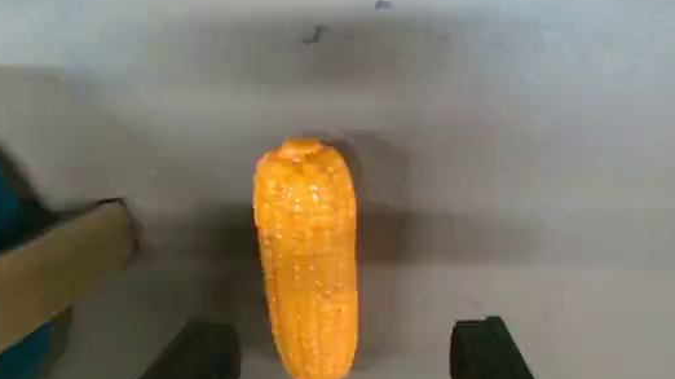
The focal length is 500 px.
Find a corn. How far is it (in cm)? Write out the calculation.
Position in the image: (304, 193)
Edge pixels: (262, 265), (354, 264)
Size in the image = sqrt((354 - 262)**2 + (265 - 264)**2) = 92 px
Actual size ~ 4.2 cm
Distance = focal length * actual size / size in the image = 500 * 4.2 / 92 = 22.8 cm
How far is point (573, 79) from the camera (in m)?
0.227
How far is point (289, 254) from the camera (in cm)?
21.6
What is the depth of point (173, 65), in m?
0.242
